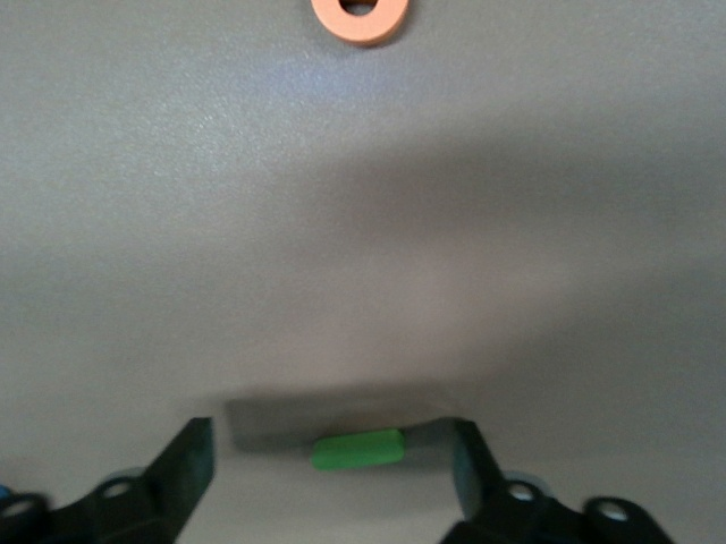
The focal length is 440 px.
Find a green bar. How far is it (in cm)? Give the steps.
Pixel: (359, 450)
Edges: (312, 456), (404, 444)
Apparent span = sqrt((404 - 312)^2 + (456 - 444)^2) = 93 px
True span: about 3.1 cm
Distance = focal length * true span / apparent span = 440 * 3.1 / 93 = 14.7 cm
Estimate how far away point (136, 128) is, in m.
0.132
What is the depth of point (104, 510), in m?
0.100
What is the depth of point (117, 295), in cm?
14.7
